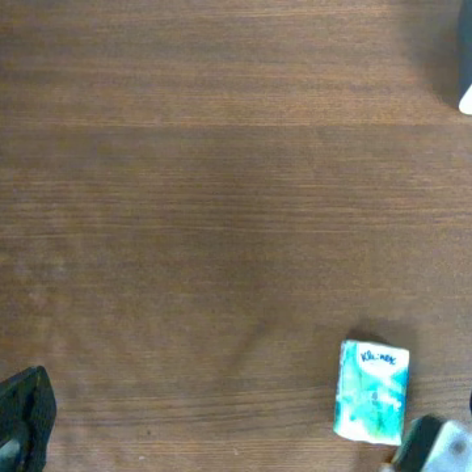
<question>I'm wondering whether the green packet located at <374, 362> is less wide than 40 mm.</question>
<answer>No.</answer>
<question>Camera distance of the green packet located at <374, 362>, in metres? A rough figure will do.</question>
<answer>About 0.35 m.</answer>
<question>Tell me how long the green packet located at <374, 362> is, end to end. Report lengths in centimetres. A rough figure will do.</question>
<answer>Approximately 8 cm.</answer>
